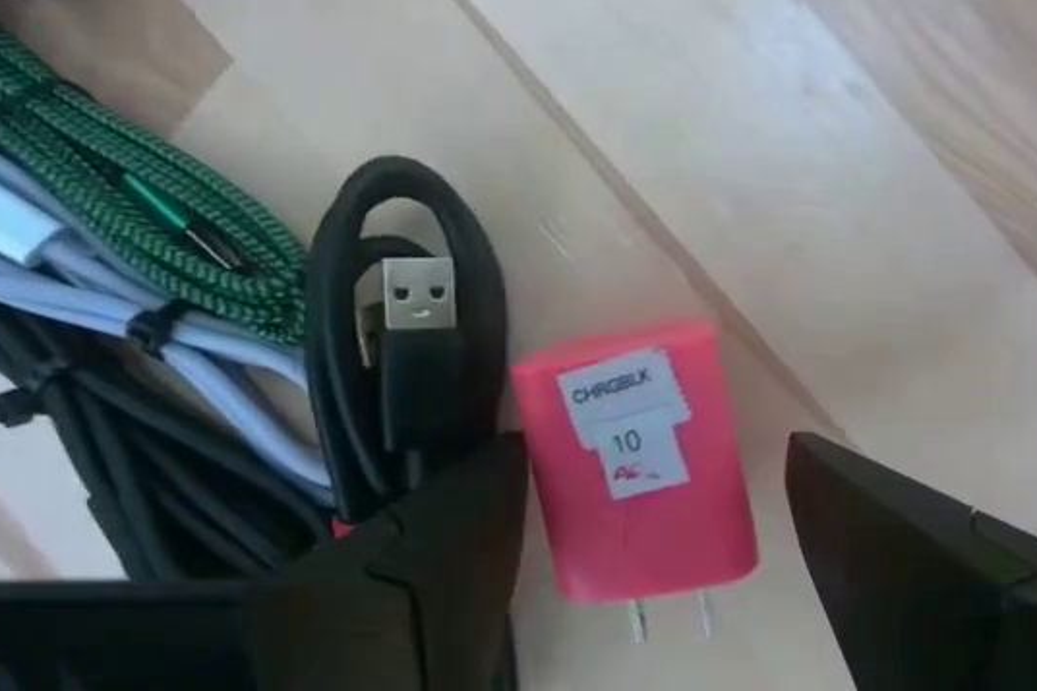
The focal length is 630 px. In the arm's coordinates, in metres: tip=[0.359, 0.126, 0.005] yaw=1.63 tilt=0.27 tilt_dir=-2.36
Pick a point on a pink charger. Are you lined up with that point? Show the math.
Pink charger: pixel (633, 465)
Spot straight below the gripper: (660, 453)
Error right in the picture ≈ -0.002 m
Error up in the picture ≈ 0.003 m
Picture right, in the arm's axes = (cos(yaw), sin(yaw)) = (cos(1.63), sin(1.63)) = (-0.059, 0.998)
Picture up, in the arm's axes = (-sin(yaw), cos(yaw)) = (-0.998, -0.059)
Move = error right × picture right + error up × picture up = -0.002 × (-0.059, 0.998) + 0.003 × (-0.998, -0.059) = (-0.003, -0.002) m
Goal = tip + move = (0.359, 0.126) + (-0.003, -0.002) = (0.356, 0.124) m
Distance to move = √((-0.003)² + (-0.002)²) = 0.004 m
Lined up (within 0.02 m)? 0.004 < 0.02, so yes
